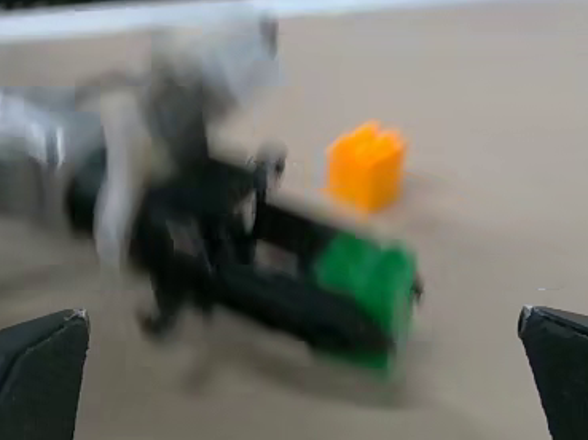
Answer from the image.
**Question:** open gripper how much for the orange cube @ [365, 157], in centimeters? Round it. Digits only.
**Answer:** 4

